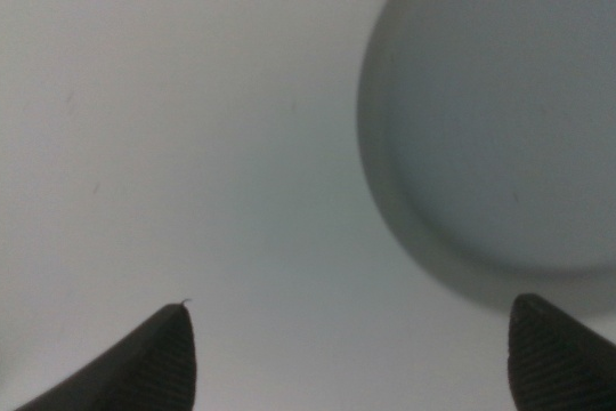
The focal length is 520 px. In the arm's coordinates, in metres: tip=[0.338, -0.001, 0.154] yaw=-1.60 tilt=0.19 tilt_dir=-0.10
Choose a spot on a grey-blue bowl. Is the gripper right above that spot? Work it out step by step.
Grey-blue bowl: pixel (540, 137)
Going straight down, the gripper lands at: (339, 220)
Error right in the picture ≈ 0.095 m
Error up in the picture ≈ 0.037 m
Picture right, in the arm's axes = (cos(yaw), sin(yaw)) = (cos(-1.60), sin(-1.60)) = (-0.029, -1.000)
Picture up, in the arm's axes = (-sin(yaw), cos(yaw)) = (1.000, -0.029)
Move = error right × picture right + error up × picture up = 0.095 × (-0.029, -1.000) + 0.037 × (1.000, -0.029) = (0.034, -0.096) m
Target = tip + move = (0.338, -0.001) + (0.034, -0.096) = (0.372, -0.097) m
Distance to move = √(0.034² + (-0.096)²) = 0.102 m
Lined up (within 0.02 m)? 0.102 ≥ 0.02, so no
